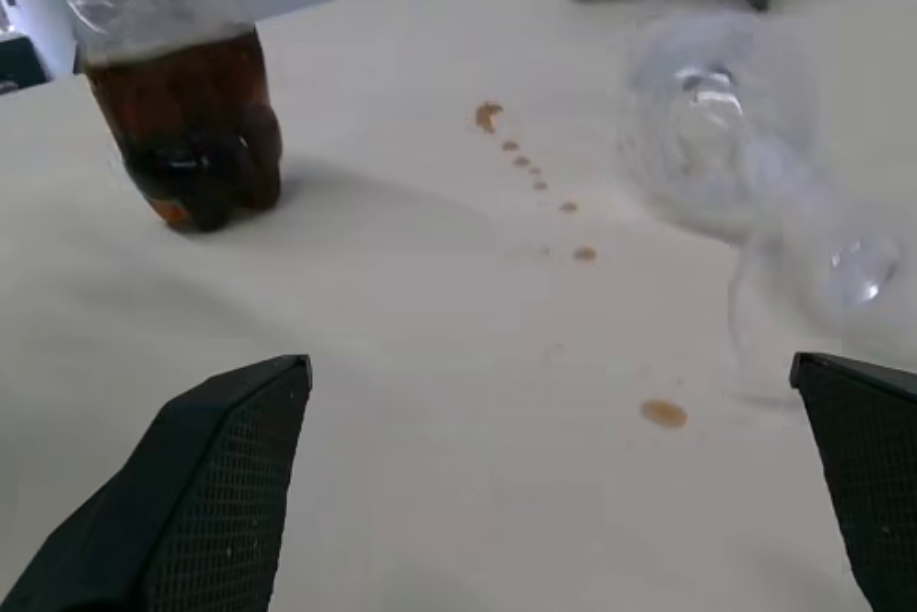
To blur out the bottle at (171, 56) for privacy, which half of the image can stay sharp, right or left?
Right
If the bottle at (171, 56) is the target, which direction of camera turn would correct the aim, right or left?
Left
